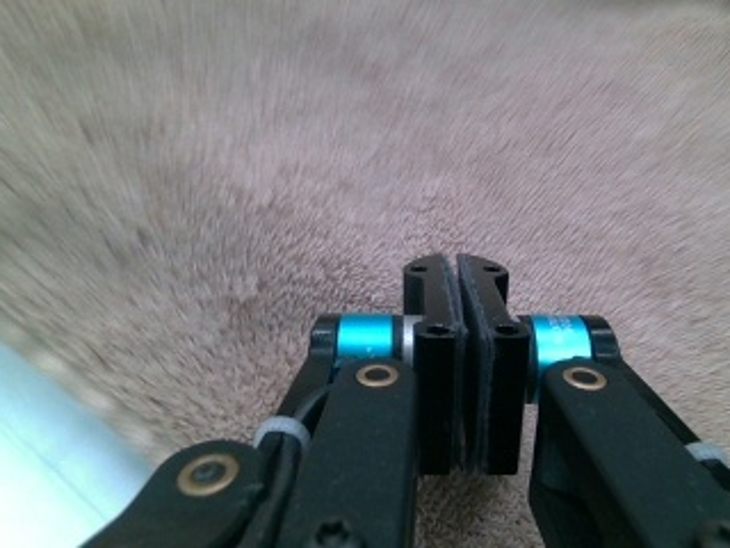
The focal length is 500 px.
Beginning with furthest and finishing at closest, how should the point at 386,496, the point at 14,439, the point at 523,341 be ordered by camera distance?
the point at 14,439
the point at 523,341
the point at 386,496

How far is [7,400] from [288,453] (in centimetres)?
8.6

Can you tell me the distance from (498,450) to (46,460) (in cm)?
9.3

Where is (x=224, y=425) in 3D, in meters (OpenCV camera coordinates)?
(-0.027, 0.029, 0.098)

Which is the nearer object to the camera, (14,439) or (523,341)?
(523,341)

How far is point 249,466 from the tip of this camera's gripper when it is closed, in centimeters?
6.4

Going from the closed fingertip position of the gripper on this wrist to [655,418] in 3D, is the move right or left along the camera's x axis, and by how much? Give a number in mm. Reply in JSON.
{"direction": "right", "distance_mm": 18}

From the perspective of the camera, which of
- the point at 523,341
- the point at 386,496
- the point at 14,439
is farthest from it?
the point at 14,439

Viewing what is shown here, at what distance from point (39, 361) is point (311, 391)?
6.3 centimetres

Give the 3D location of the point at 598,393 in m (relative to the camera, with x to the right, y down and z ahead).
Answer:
(0.031, 0.016, 0.064)

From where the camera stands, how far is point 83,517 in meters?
0.103

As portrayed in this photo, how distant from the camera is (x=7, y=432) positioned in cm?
11.1

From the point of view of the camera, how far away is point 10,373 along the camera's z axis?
0.384 feet

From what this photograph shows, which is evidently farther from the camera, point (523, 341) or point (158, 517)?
point (523, 341)

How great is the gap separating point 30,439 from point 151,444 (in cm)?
3.7

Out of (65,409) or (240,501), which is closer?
(240,501)

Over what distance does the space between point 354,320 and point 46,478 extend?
75mm

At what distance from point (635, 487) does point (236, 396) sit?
7.5 cm

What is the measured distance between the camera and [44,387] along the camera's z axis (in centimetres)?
11.6

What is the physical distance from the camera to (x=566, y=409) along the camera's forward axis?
6.2 cm

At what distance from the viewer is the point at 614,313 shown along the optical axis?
0.135 m

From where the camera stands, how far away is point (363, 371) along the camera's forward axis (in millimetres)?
73

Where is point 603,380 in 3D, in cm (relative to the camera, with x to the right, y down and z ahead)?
(3.3, 1.5, 6.7)

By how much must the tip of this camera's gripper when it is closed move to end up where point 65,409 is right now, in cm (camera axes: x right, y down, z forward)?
(-8.4, 2.2, 0.1)

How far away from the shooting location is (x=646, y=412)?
2.38 inches

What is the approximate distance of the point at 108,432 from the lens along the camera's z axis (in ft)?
0.332
